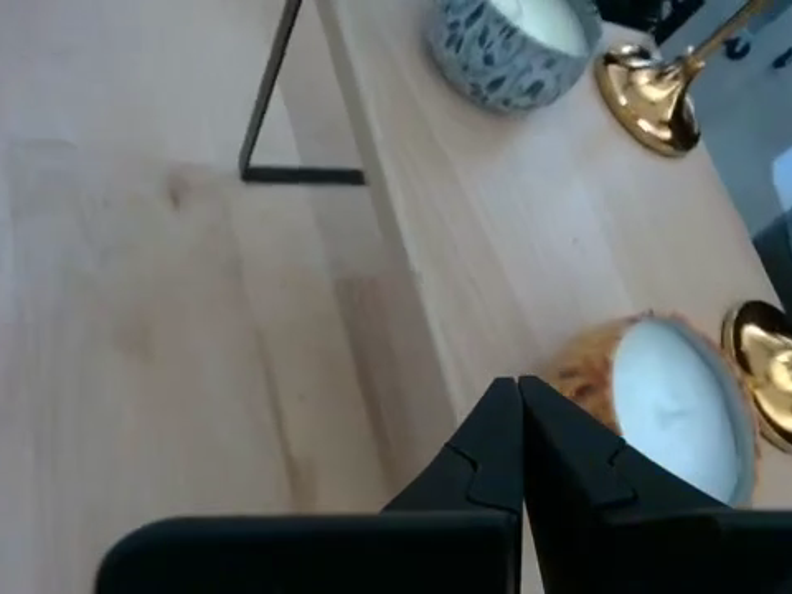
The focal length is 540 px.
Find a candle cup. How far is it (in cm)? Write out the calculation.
Location: (510, 56)
Edges: (433, 56), (591, 56)
Size in the image = 591 - 433 = 158 px
True size ≈ 5.3 cm
Distance from the camera = focal length · true size / size in the image = 540 · 5.3 / 158 = 18.1 cm
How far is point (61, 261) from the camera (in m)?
0.239
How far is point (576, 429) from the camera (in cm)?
8.0
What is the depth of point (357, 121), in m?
0.168
